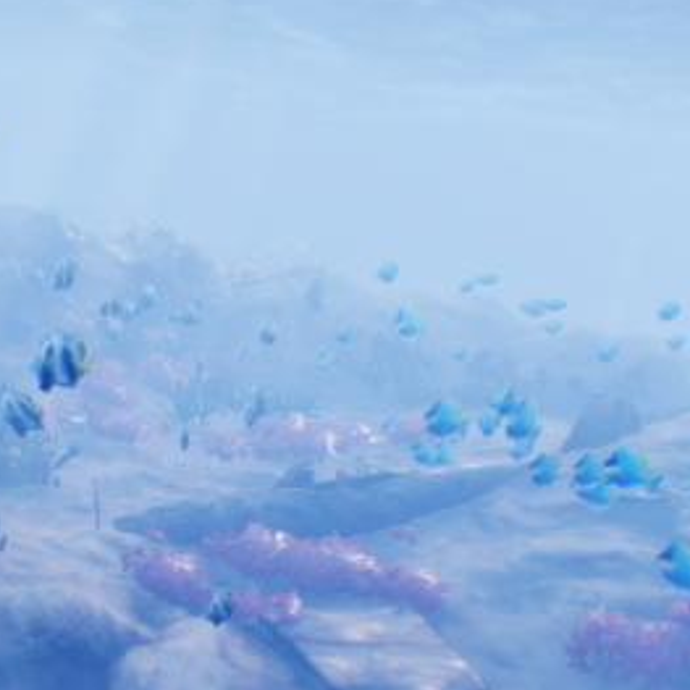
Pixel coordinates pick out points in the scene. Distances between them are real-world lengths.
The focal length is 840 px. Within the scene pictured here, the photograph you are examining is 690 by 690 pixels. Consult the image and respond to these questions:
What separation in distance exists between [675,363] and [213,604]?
2010 cm

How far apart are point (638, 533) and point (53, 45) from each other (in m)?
53.2

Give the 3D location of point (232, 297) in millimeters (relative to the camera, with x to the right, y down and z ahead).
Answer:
(-3995, -1475, 29110)

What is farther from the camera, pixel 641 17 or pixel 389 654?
pixel 641 17

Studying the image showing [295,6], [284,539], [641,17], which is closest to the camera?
[284,539]

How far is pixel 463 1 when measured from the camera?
33083mm

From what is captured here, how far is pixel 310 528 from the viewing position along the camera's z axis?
14.7 metres

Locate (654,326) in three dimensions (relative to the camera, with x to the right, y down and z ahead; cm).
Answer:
(2132, -57, 6622)

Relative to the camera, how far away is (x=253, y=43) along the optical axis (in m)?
46.8

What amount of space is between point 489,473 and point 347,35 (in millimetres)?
30236

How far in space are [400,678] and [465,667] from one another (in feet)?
2.94

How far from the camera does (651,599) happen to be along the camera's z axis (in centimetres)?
1283

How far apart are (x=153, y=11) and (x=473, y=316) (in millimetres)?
23061

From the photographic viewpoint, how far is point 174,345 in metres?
25.6

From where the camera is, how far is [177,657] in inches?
388

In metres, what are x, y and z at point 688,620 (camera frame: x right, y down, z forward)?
(4.55, 3.82, 11.94)

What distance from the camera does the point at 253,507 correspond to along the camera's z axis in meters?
14.4

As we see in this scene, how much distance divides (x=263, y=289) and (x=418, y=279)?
50279 millimetres

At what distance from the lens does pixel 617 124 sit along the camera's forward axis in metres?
64.5

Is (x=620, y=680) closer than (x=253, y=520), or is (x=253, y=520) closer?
(x=620, y=680)

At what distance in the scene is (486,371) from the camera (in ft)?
85.6

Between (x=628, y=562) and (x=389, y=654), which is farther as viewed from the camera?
(x=628, y=562)

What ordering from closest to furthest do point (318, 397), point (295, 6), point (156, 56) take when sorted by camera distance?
point (318, 397), point (295, 6), point (156, 56)
